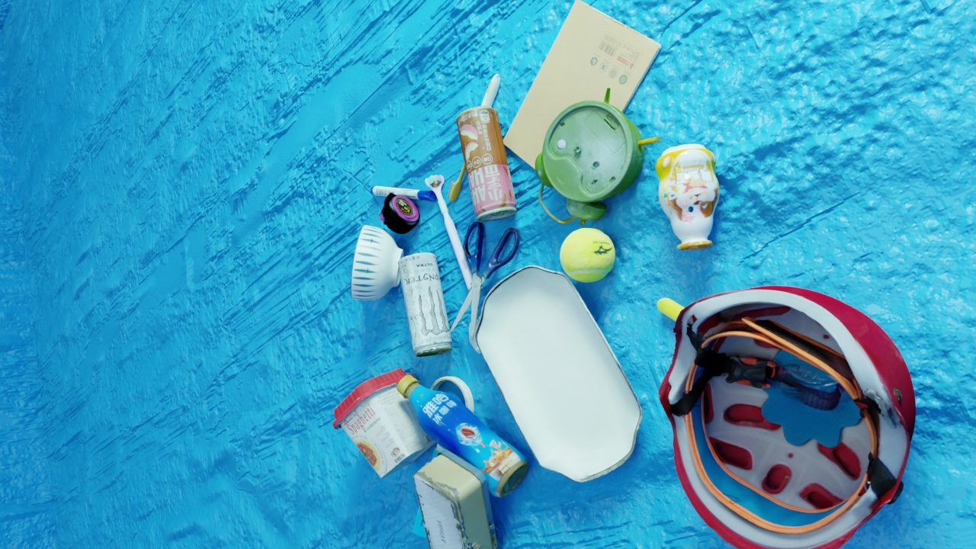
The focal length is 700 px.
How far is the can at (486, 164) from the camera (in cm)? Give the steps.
Edges: (474, 107), (497, 219)
Physical size ≈ 15.5 cm
Size in the image = √((497 − 474)² + (219 − 107)²) = 114 px
Depth = focal length × physical size / size in the image = 700 × 15.5 / 114 = 95.2 cm
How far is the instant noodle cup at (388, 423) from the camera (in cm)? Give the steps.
Edges: (360, 383), (405, 464)
Physical size ≈ 13.8 cm
Size in the image = √((405 − 360)² + (464 − 383)²) = 93 px
Depth = focal length × physical size / size in the image = 700 × 13.8 / 93 = 103.9 cm
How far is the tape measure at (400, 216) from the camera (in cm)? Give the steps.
Edges: (400, 195), (400, 234)
Physical size ≈ 5.9 cm
Size in the image = 234 − 195 = 39 px
Depth = focal length × physical size / size in the image = 700 × 5.9 / 39 = 105.9 cm
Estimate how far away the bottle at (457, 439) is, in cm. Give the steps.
Edges: (401, 378), (519, 484)
Physical size ≈ 21.6 cm
Size in the image = √((519 − 401)² + (484 − 378)²) = 159 px
Depth = focal length × physical size / size in the image = 700 × 21.6 / 159 = 95.1 cm
